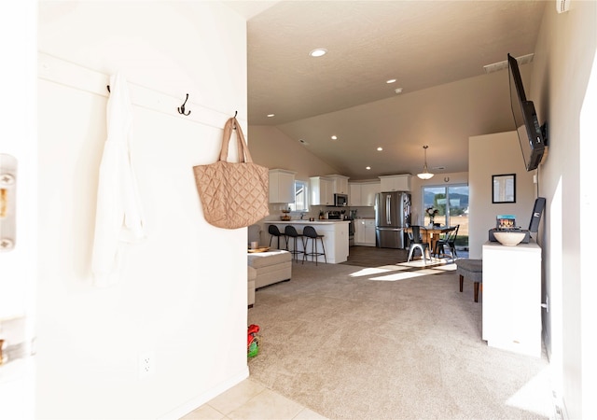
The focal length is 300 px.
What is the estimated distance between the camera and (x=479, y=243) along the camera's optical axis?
5.59 meters

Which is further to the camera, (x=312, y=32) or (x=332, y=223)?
(x=332, y=223)

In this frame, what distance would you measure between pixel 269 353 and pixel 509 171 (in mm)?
5234

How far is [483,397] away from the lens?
1.89 meters

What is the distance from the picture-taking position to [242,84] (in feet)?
7.06

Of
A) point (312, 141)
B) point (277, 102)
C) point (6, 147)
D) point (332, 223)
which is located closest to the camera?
point (6, 147)

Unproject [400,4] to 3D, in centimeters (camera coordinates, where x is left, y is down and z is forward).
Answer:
(-80, -162, 240)

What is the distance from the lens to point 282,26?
8.56 ft

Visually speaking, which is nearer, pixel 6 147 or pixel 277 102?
pixel 6 147

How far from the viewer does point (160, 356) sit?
5.50 ft

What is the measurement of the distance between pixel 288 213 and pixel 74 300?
6.75 meters

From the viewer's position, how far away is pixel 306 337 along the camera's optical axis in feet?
9.14

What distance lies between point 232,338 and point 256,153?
5453 millimetres

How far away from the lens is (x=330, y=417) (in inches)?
68.1

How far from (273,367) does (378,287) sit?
259 cm

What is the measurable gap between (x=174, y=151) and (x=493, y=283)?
2.66 metres

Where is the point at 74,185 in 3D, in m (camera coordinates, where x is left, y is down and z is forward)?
(1.01, -0.11, 1.37)

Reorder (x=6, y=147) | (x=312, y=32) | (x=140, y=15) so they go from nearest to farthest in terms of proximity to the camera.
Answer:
(x=6, y=147)
(x=140, y=15)
(x=312, y=32)

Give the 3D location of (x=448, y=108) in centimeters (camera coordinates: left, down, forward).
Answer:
(-286, -193, 582)

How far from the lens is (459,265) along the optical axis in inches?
153

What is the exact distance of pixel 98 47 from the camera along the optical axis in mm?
1451

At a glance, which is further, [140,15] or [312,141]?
[312,141]

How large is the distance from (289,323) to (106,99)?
252cm
